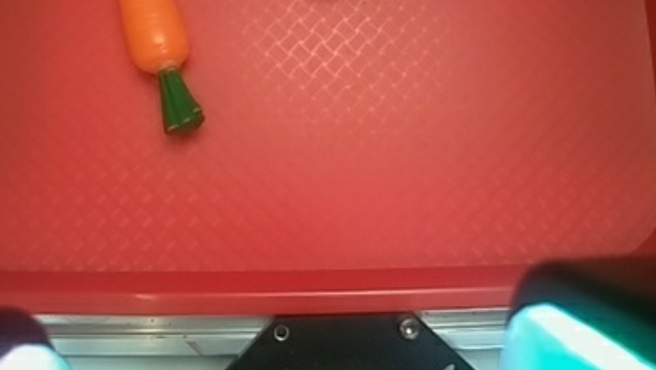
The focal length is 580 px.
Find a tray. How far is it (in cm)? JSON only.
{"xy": [449, 118], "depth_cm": 29.1}
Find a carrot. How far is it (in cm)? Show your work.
Location: (155, 34)
Edges: (123, 28), (175, 7)
Span in the image = √((175 - 123)² + (28 - 7)²) = 56 px
True span ≈ 2.8 cm
Depth = focal length × true span / span in the image = 580 × 2.8 / 56 = 29.0 cm
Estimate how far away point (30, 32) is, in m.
0.29
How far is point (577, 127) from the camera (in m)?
0.29
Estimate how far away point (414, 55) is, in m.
0.29
